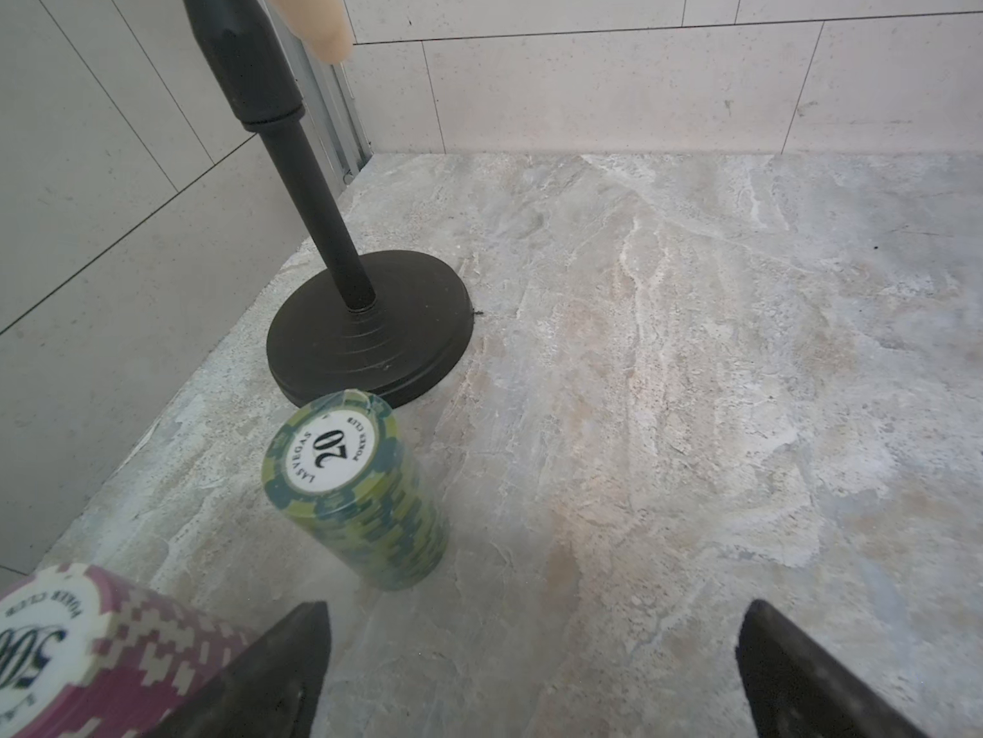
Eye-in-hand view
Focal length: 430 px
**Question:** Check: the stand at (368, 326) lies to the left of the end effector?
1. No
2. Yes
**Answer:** 2

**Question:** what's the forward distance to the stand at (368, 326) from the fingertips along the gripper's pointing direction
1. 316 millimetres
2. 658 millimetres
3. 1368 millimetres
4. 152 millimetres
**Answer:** 4

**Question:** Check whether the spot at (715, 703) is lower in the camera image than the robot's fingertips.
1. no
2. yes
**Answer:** 2

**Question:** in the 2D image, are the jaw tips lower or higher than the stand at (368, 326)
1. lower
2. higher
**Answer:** 1

